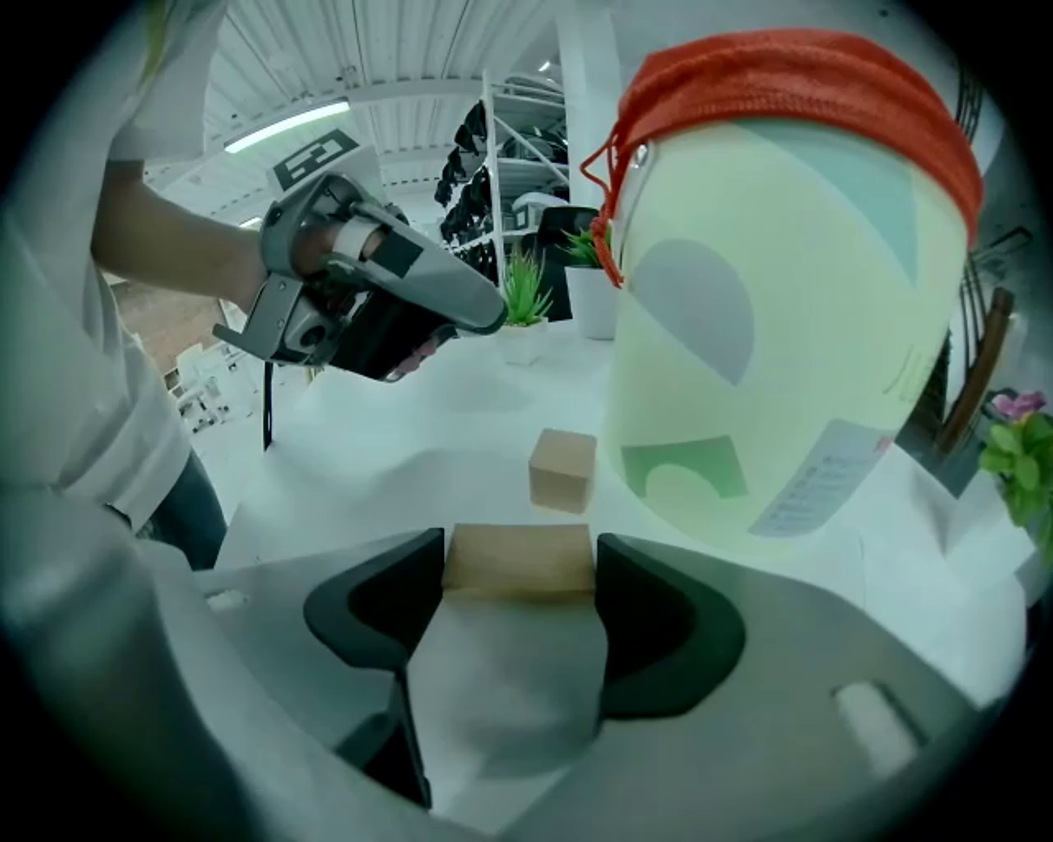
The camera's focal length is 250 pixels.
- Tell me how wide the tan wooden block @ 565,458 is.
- Probably around 2.8cm.
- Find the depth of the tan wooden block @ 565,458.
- Roughly 11.6cm.
